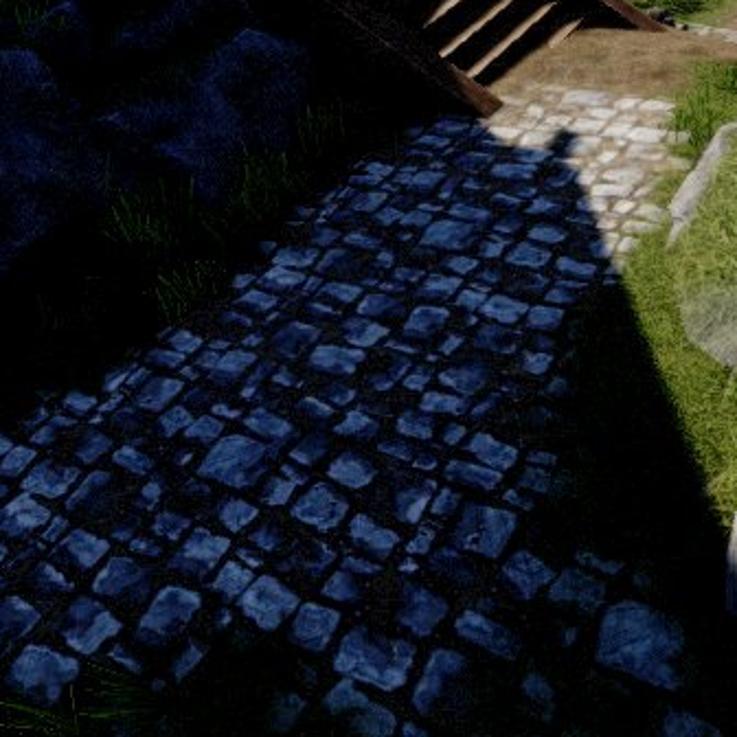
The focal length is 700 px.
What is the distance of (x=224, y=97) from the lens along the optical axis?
6994 mm

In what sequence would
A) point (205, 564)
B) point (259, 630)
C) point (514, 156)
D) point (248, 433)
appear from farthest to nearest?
1. point (514, 156)
2. point (248, 433)
3. point (205, 564)
4. point (259, 630)

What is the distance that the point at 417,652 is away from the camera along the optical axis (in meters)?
3.37

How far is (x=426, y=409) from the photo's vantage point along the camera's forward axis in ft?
15.3

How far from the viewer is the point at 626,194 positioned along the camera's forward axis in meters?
6.12

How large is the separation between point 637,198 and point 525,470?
3.05m

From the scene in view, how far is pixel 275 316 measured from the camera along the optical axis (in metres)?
5.80

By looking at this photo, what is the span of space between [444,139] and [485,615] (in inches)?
213

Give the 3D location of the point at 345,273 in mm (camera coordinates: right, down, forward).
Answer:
(-178, -741, 6068)

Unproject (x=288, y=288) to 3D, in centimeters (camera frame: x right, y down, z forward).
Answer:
(-65, -61, 607)

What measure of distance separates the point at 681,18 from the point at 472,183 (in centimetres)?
947

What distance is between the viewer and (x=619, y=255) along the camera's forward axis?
5505mm

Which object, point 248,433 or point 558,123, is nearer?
point 248,433

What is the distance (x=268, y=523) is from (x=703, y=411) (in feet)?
8.93

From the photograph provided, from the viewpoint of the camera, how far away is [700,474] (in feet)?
12.5

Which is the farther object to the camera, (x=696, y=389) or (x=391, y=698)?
(x=696, y=389)

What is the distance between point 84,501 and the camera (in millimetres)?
4672

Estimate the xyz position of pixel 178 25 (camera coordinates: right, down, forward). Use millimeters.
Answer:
(-1731, -3082, 7242)

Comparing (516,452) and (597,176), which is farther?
(597,176)

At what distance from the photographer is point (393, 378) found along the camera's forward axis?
4.96 metres

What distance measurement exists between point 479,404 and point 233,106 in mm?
4114

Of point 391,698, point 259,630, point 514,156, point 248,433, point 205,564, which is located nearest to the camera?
point 391,698

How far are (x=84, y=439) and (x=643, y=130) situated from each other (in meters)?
5.65
